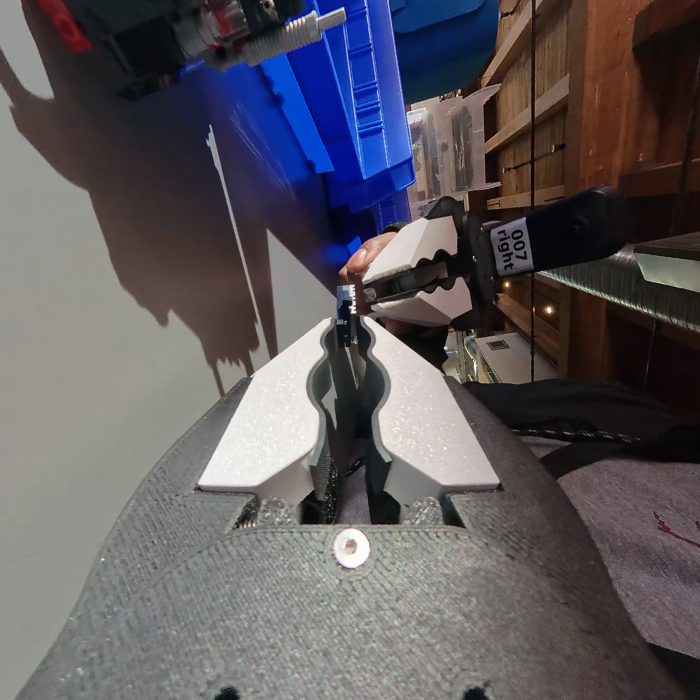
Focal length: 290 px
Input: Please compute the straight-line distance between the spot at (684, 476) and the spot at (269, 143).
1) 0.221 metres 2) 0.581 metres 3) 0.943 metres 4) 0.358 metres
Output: 4
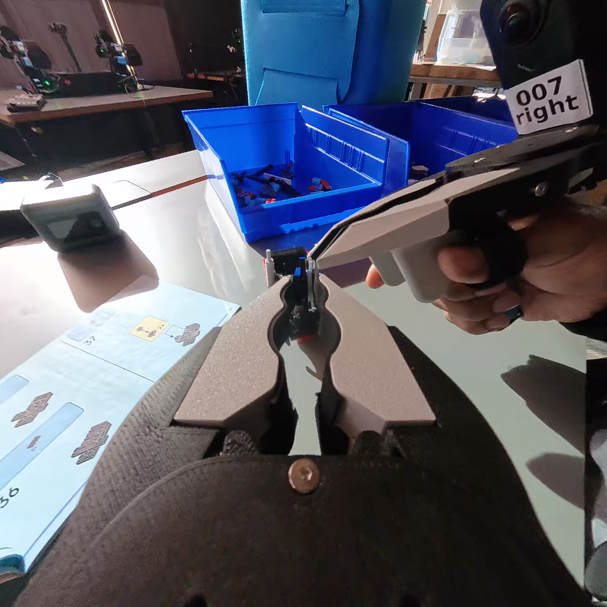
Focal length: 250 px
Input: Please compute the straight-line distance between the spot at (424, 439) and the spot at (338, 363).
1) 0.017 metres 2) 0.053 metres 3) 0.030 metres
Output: 3
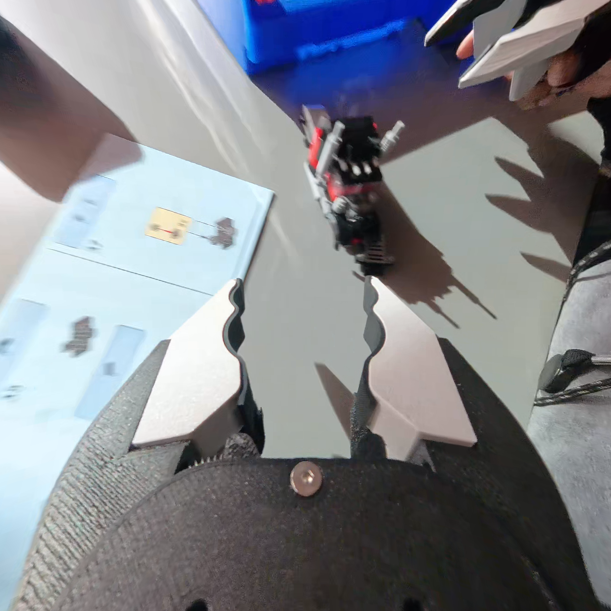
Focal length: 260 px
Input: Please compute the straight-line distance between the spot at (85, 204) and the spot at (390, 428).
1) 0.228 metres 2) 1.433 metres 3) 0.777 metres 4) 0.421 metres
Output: 1
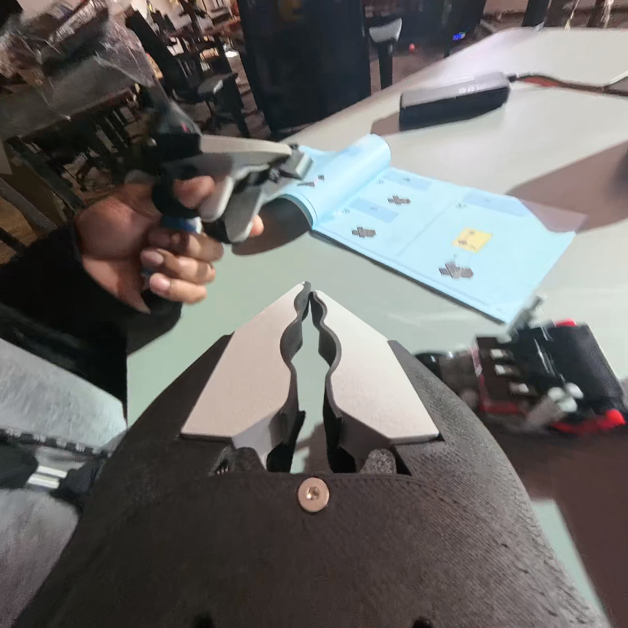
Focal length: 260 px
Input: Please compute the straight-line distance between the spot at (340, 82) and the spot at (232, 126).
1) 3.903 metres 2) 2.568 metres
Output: 2
